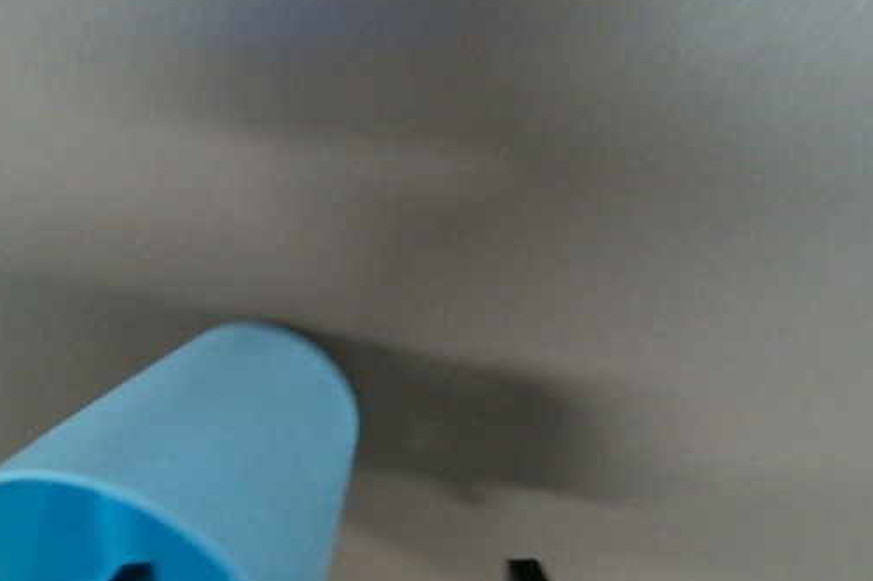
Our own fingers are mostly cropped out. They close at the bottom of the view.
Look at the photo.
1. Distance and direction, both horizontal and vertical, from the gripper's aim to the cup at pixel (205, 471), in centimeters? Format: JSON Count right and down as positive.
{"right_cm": -2.4, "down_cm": -3.5}
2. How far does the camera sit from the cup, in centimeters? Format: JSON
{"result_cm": 13.3}
